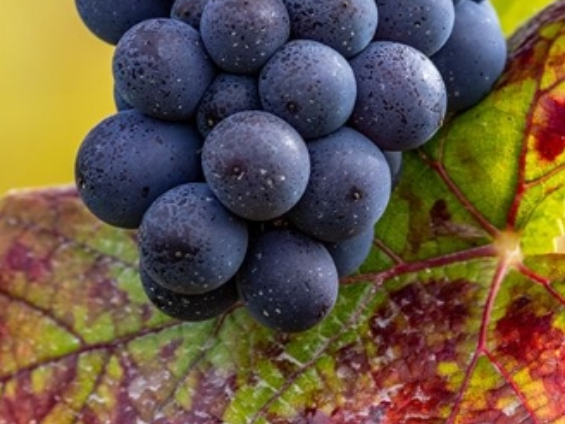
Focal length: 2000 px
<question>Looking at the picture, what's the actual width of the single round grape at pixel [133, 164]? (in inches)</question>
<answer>0.6</answer>
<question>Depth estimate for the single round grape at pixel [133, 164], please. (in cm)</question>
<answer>24.4</answer>
